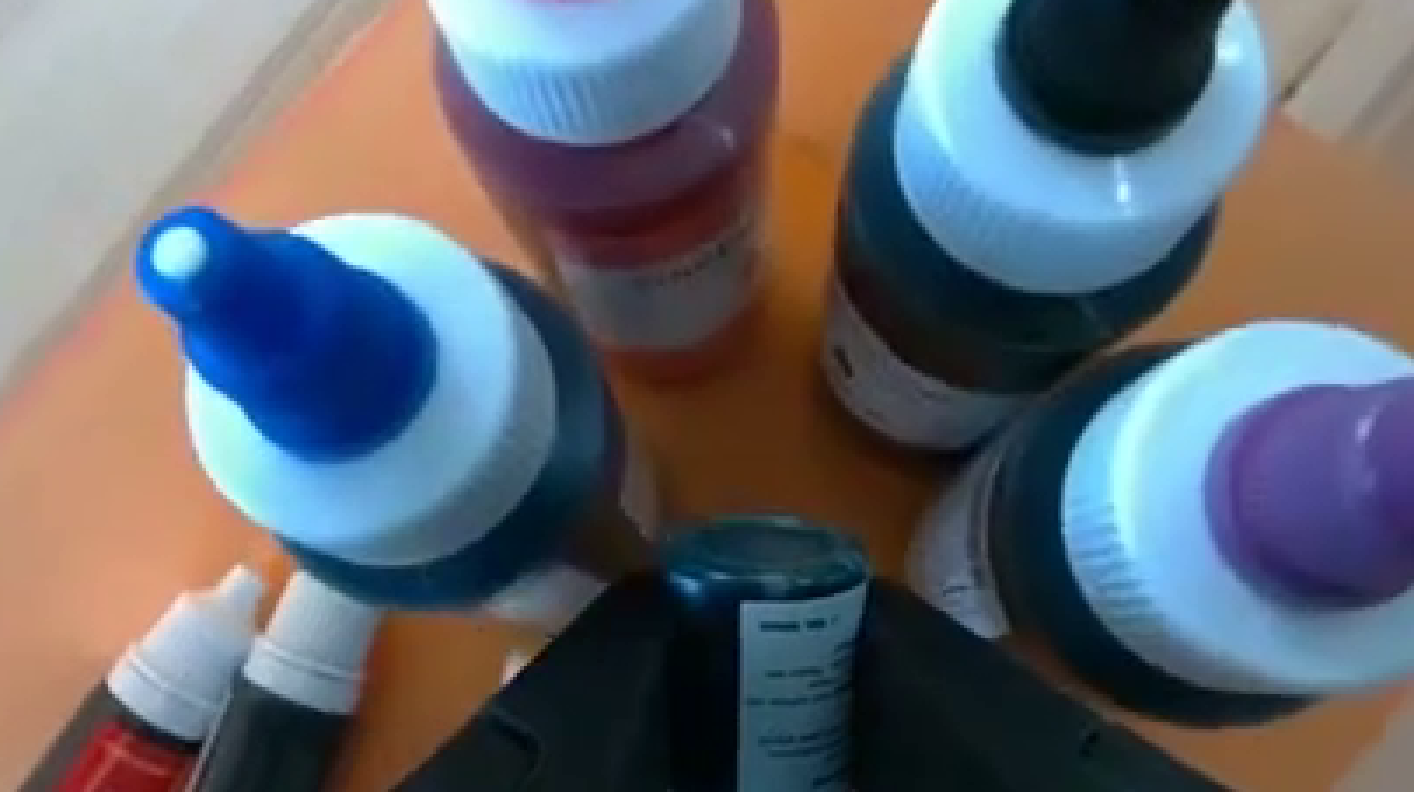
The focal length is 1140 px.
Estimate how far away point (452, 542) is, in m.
0.09
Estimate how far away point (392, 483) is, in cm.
8.2
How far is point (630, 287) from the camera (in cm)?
12.8
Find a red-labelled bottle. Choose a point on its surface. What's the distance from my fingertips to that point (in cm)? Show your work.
Where the fingertips would meet: pixel (780, 637), depth ≈ 11.0 cm
Red-labelled bottle: pixel (602, 5), depth ≈ 8.5 cm
Ahead = object depth - fingertip depth = 8.5 - 11.0 = -2.5 cm
Right of the fingertips ≈ -1.6 cm
Down from the fingertips ≈ -5.2 cm
Total distance = √(ahead² + right² + down²) = √((-2.5)² + (-1.6)² + (-5.2)²) = 6.0 cm
